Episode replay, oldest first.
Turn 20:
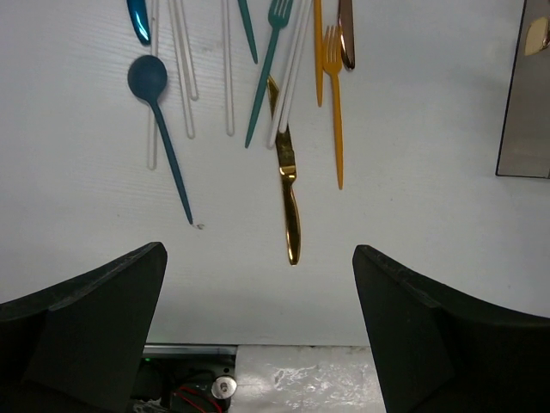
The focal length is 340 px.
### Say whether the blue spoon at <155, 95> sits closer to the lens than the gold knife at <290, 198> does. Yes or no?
yes

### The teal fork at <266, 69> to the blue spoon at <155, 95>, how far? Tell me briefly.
Roughly 11.9 cm.

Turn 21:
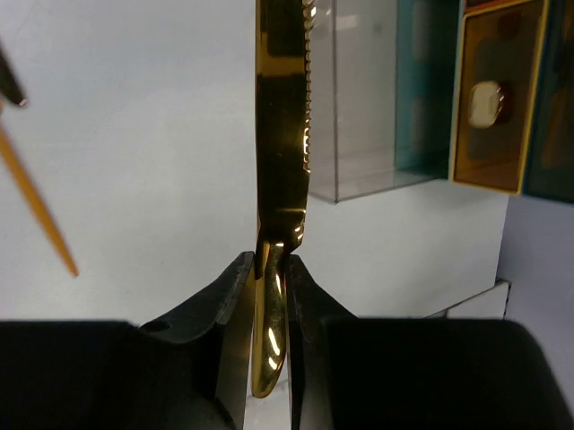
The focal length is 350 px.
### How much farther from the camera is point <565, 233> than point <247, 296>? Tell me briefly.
It's 46.8 cm farther away.

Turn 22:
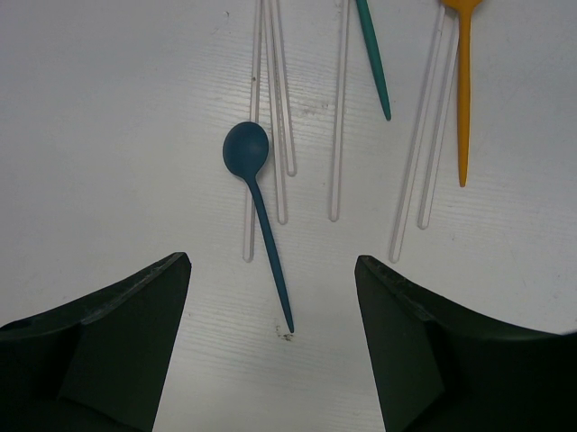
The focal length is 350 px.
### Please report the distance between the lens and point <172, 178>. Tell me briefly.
That's 29.1 cm.

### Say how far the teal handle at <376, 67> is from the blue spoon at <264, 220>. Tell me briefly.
It's about 14.9 cm.

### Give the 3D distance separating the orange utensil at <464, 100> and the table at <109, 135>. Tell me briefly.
Around 28.7 cm.

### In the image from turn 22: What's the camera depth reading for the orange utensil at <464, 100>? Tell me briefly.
Somewhere near 27.0 cm.

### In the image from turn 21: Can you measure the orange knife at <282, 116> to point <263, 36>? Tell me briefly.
About 2.5 cm.

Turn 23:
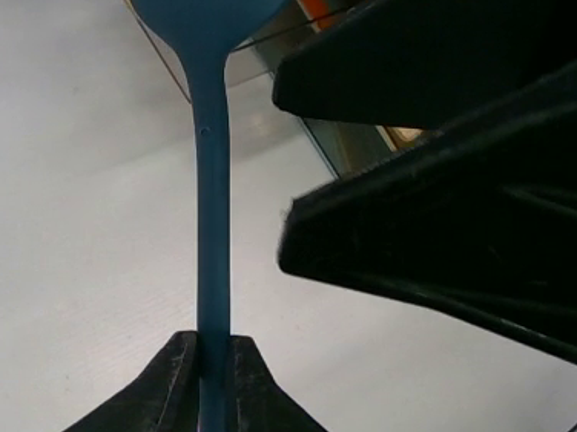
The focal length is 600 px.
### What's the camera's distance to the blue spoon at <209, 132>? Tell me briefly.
Somewhere near 12.1 cm.

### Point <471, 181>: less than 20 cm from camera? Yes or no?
yes

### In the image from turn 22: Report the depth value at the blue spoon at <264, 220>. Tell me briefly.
It's roughly 28.4 cm from the lens.

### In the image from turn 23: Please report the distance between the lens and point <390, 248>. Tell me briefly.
I'd estimate 9.5 cm.

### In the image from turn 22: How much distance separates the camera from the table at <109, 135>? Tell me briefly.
29.2 cm.

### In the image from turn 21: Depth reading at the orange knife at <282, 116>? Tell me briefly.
Depth: 11.5 cm.

